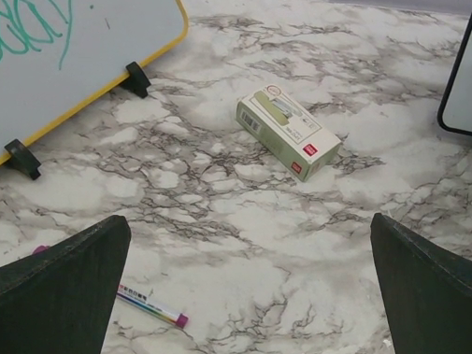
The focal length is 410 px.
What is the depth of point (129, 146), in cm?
42.6
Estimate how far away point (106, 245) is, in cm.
12.5
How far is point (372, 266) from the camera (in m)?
0.408
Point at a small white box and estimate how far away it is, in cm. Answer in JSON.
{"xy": [274, 117], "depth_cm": 44.6}
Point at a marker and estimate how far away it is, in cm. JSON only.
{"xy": [128, 294], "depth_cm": 33.4}
